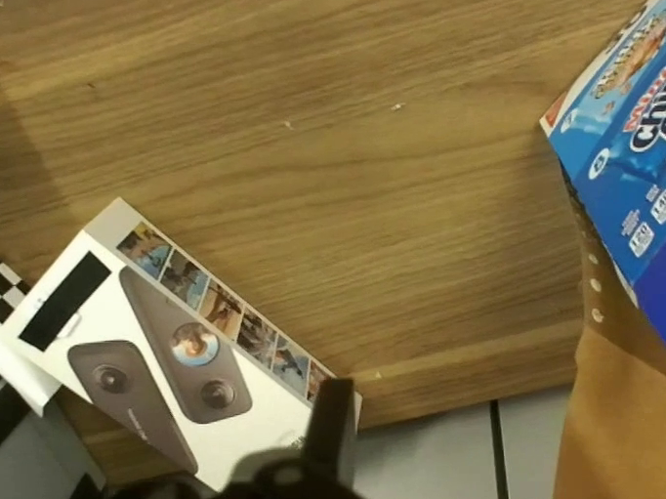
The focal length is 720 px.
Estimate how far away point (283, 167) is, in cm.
47.7
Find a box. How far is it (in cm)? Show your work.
Position in the image: (130, 322)
Edges: (119, 421), (229, 287)
Apparent span = sqrt((229 - 119)**2 + (421 - 287)**2) = 173 px
Actual span ~ 12.1 cm
Distance = focal length * actual span / apparent span = 720 * 12.1 / 173 = 50.4 cm
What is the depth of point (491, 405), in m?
0.579
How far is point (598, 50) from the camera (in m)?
0.436
